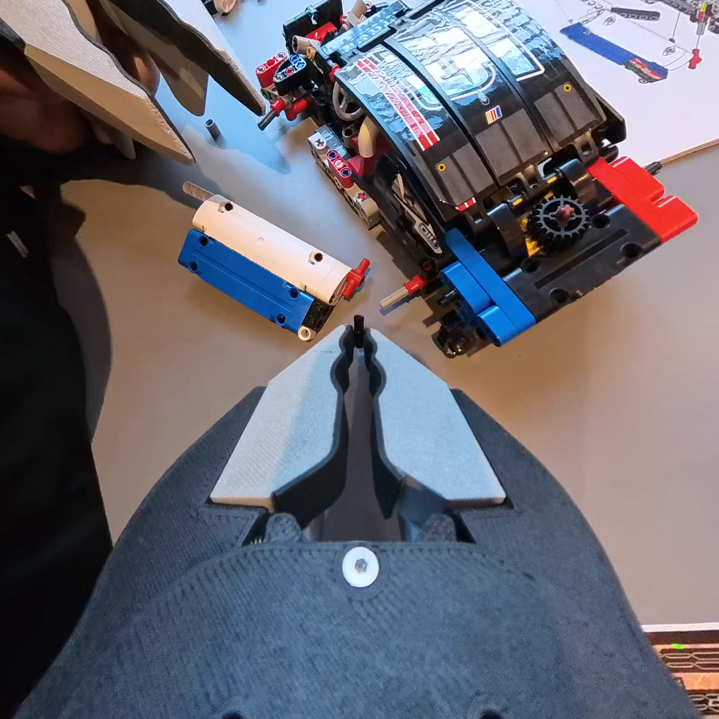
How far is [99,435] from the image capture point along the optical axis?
180 millimetres

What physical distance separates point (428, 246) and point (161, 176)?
219 mm

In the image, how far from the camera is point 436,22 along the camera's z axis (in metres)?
0.125

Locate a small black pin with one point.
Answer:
(358, 331)

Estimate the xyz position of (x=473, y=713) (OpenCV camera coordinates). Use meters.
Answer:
(0.014, 0.043, 0.037)

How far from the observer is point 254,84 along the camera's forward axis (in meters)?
0.231

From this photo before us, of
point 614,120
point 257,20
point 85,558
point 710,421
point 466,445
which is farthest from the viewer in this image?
point 257,20

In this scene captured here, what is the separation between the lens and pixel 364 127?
130 millimetres

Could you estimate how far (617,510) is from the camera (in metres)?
0.134

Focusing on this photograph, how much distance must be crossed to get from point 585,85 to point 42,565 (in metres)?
0.327

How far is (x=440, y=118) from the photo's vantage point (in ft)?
0.379

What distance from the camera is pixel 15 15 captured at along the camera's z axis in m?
0.117

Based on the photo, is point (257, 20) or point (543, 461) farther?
point (257, 20)

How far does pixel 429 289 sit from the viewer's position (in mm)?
168

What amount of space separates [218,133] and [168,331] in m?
0.153

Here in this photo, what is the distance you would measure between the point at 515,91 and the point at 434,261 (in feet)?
0.227

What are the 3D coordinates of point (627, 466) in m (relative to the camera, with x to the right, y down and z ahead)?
(0.122, 0.049, 0.138)

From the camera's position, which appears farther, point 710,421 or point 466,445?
point 710,421
